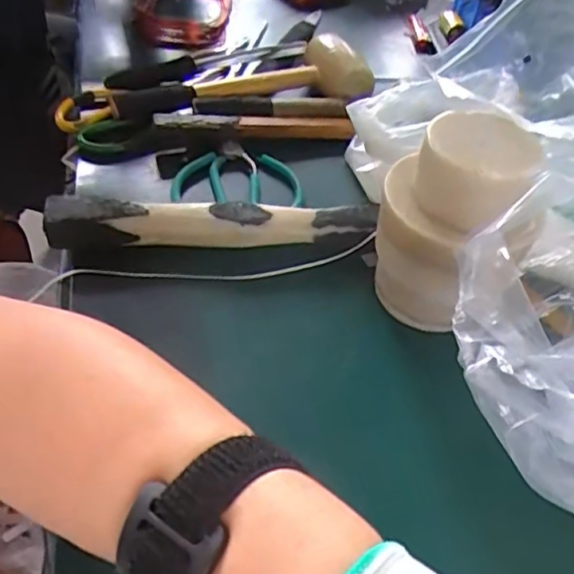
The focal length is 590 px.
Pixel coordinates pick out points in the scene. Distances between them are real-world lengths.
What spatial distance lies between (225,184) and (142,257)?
12.9 centimetres

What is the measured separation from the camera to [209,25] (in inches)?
28.21

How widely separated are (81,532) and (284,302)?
288 millimetres

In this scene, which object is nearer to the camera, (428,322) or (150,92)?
(428,322)

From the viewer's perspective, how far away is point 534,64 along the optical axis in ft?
1.67

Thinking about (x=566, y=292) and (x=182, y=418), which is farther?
(x=566, y=292)

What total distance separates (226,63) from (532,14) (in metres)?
0.34

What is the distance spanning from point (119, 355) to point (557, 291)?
29.1cm

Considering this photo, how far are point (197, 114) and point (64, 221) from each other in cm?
18.4

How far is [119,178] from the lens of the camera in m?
0.58

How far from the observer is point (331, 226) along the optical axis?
50.6 cm

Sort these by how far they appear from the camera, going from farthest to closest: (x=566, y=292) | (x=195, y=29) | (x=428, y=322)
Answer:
(x=195, y=29)
(x=428, y=322)
(x=566, y=292)

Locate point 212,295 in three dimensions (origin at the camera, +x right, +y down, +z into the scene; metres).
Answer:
(-0.061, 0.007, 0.476)

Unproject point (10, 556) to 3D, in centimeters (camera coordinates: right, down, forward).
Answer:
(-32.9, 32.1, 69.8)

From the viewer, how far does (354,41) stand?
87.8cm

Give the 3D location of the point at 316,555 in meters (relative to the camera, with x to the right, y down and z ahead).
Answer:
(0.008, 0.070, 0.154)

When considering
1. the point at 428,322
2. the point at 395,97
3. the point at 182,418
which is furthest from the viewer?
the point at 395,97

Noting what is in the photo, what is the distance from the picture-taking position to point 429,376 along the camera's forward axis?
18.52 inches

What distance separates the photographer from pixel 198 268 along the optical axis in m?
0.48

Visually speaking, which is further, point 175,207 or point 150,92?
point 150,92

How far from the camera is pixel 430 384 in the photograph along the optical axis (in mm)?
471

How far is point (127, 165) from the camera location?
569 mm

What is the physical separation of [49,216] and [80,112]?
0.664ft
